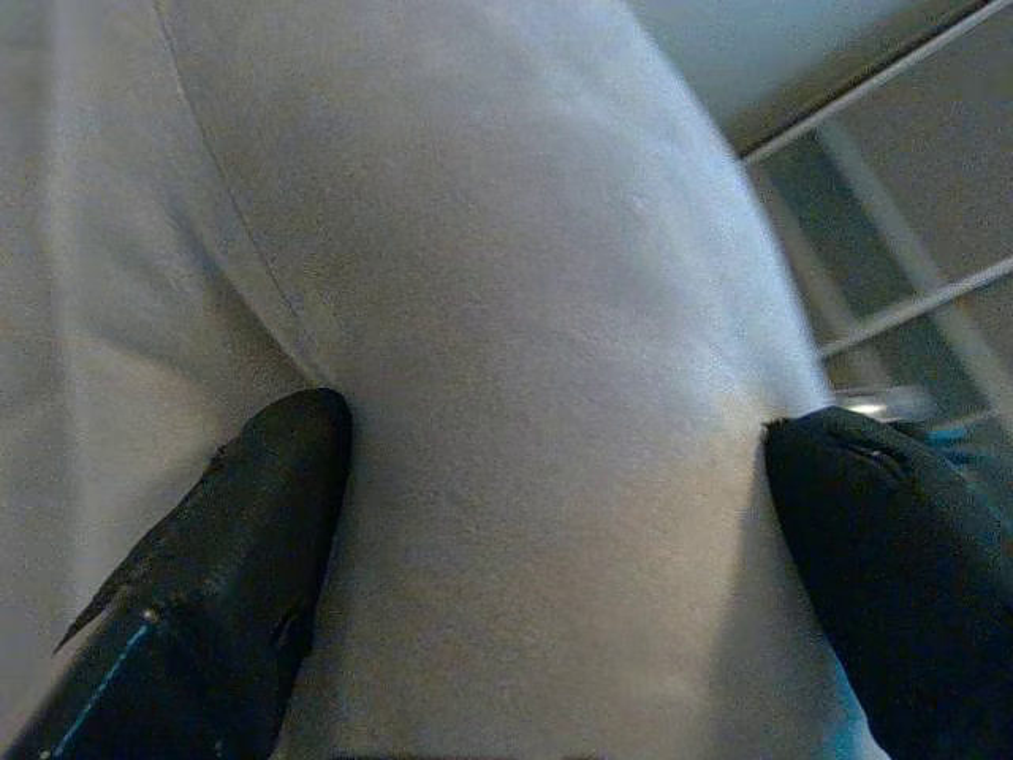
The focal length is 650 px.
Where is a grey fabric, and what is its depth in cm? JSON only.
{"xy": [469, 214], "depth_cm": 9.5}
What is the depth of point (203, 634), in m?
0.059
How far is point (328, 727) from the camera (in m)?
0.081
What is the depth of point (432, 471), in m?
0.086
